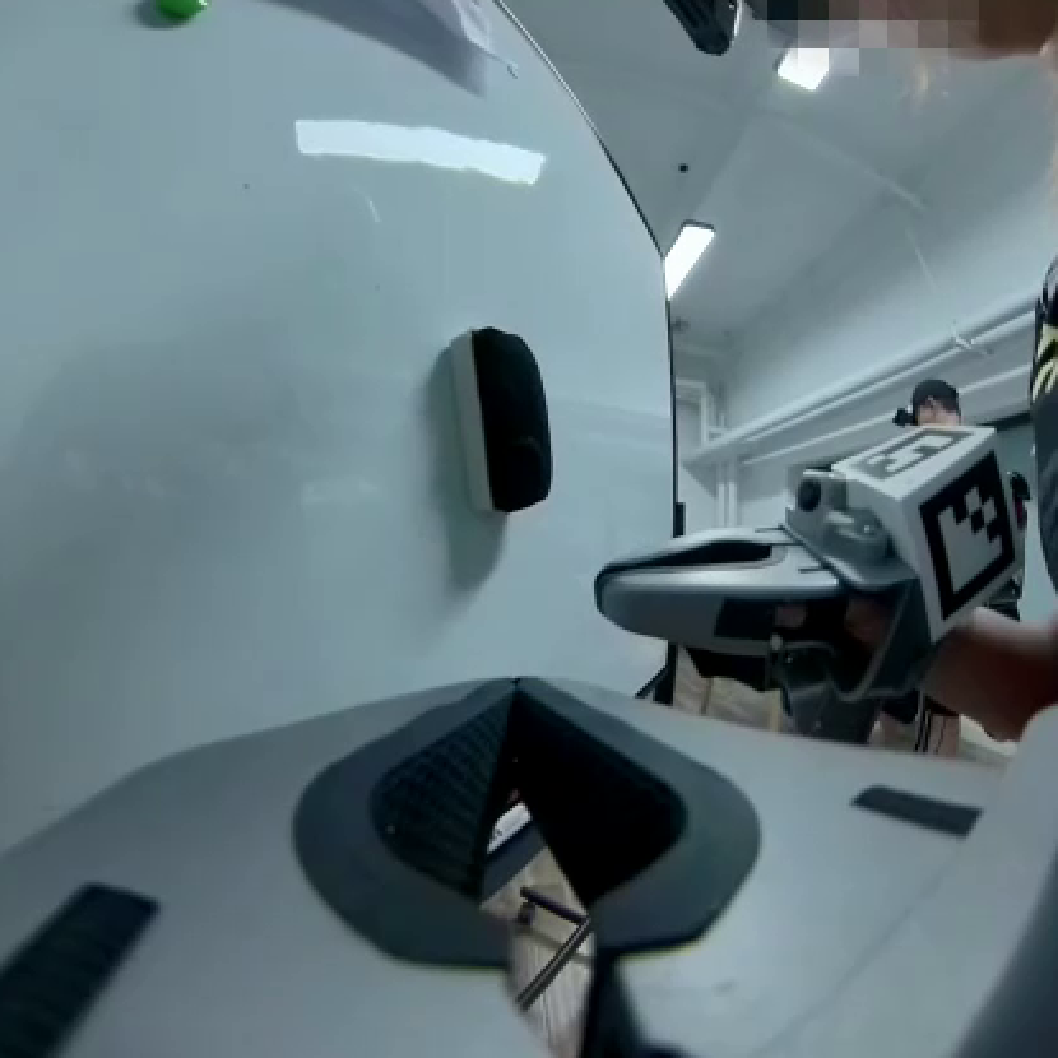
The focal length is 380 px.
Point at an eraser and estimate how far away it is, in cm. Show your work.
Pixel: (500, 419)
Endpoints: (491, 327), (512, 514)
Span in pixels = √((512 - 491)² + (514 - 327)²) = 188 px
Physical span ≈ 10.4 cm
Distance from the camera = focal length × physical span / span in pixels = 380 × 10.4 / 188 = 21.0 cm
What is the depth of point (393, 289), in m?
0.185
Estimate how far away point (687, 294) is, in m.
2.852
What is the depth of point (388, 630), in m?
0.176
